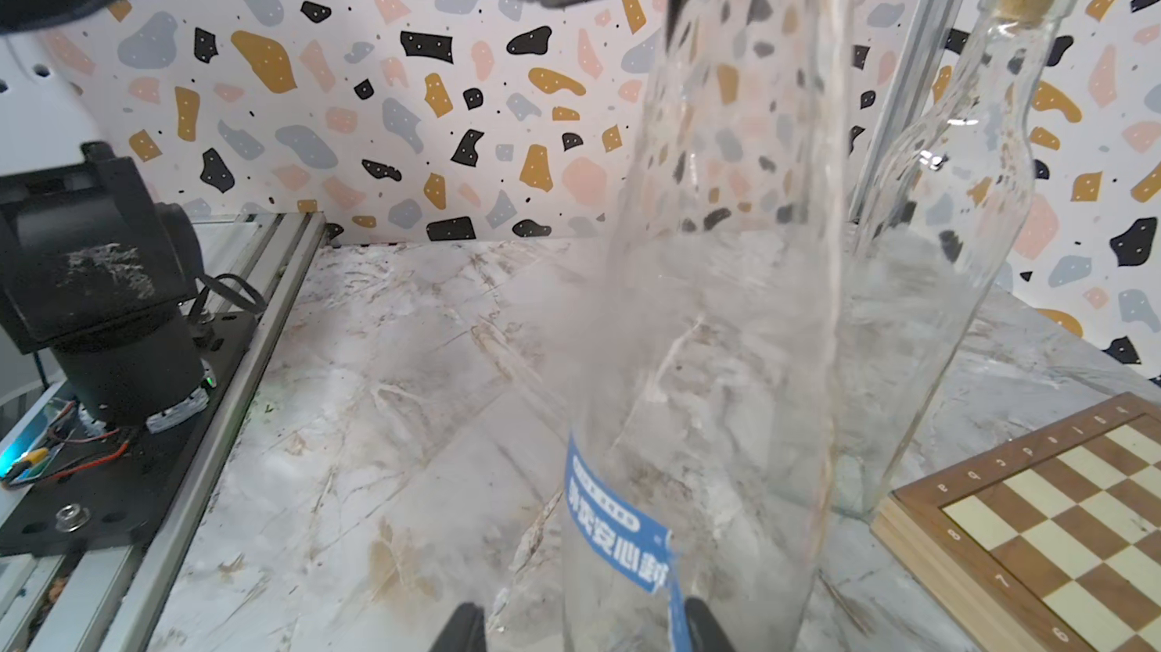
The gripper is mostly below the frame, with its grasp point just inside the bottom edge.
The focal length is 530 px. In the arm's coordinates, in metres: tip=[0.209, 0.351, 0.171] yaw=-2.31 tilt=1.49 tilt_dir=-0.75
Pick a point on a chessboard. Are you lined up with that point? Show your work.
Chessboard: at (1110, 553)
Spot straight below the gripper: below the image
Error right in the image ≈ 0.276 m
Error up in the image ≈ 0.117 m
Image right, in the arm's axes = (cos(yaw), sin(yaw)) = (cos(-2.31), sin(-2.31)) = (-0.674, -0.739)
Image up, in the arm's axes = (-sin(yaw), cos(yaw)) = (0.739, -0.674)
Move = error right × image right + error up × image up = 0.276 × (-0.674, -0.739) + 0.117 × (0.739, -0.674) = (-0.100, -0.283) m
Target = tip + move = (0.209, 0.351) + (-0.100, -0.283) = (0.109, 0.068) m
Distance to move = √((-0.100)² + (-0.283)²) = 0.300 m
Lined up (within 0.02 m)? 0.300 ≥ 0.02, so no
